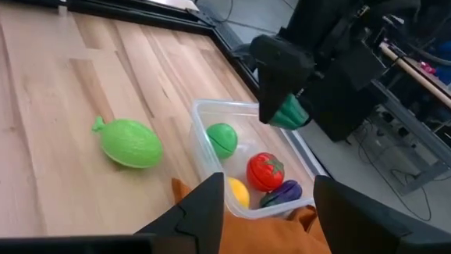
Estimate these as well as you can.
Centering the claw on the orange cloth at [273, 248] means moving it 1.9 cm to the right and 12.8 cm down.
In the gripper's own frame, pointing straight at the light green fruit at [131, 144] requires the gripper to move down.
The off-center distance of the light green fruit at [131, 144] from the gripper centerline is 13.4 cm to the left.
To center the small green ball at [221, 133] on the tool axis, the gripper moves 4.0 cm to the left and 5.3 cm down.
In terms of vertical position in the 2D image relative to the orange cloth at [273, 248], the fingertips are further up.
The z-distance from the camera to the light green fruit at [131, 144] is 27.9 cm.
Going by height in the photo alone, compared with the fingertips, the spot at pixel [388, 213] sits lower.
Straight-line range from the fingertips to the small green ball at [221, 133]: 23.9 cm.
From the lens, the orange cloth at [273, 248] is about 24.6 cm away.
